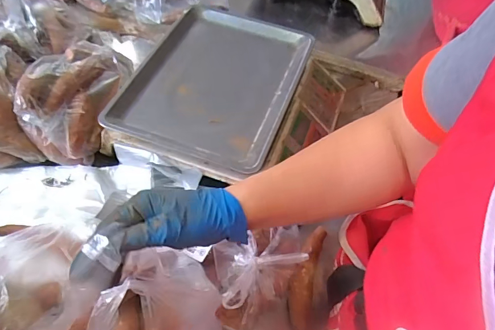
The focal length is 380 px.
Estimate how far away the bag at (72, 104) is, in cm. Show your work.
Edge pixels: (97, 44), (48, 161)
Actual span ≈ 20.1 cm
Span in the image = √((97 - 48)² + (161 - 44)²) = 127 px
Depth = focal length × actual span / span in the image = 380 × 20.1 / 127 = 60.1 cm
